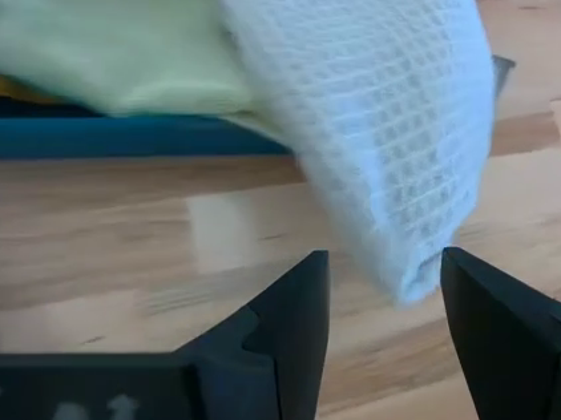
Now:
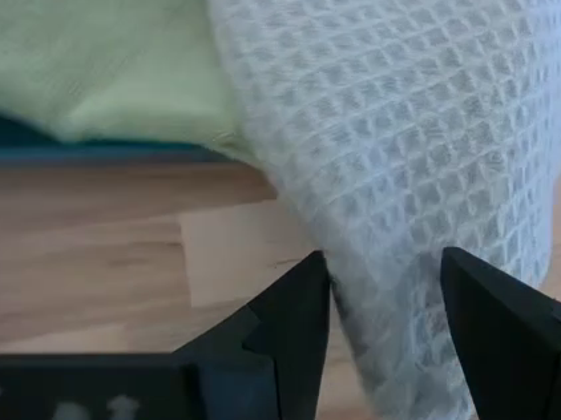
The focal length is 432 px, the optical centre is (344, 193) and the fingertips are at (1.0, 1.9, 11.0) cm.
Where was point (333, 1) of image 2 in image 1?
[320, 19]
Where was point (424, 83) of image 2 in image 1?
[392, 80]
